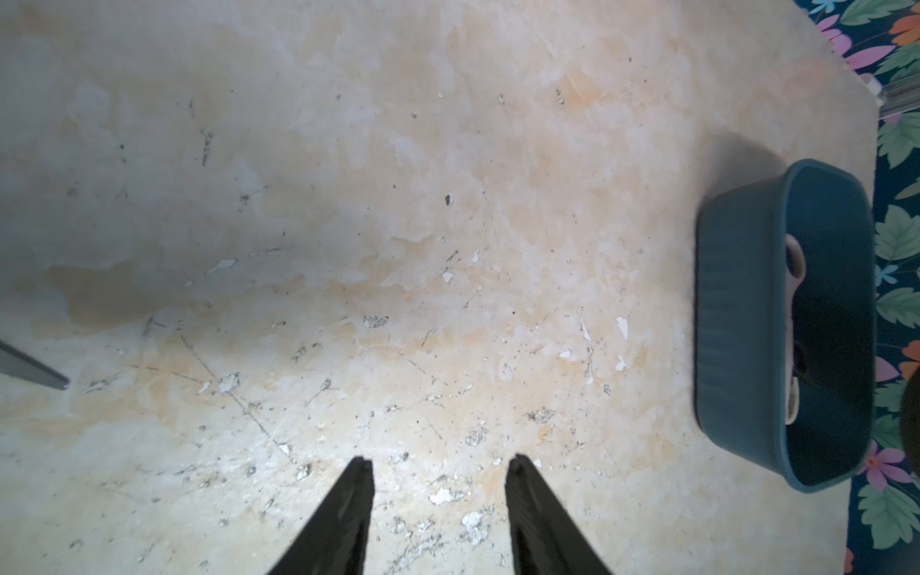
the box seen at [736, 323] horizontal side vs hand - Right.
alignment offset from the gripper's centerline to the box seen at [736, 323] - 23.4 cm right, then 5.3 cm down.
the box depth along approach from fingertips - 15.8 cm.
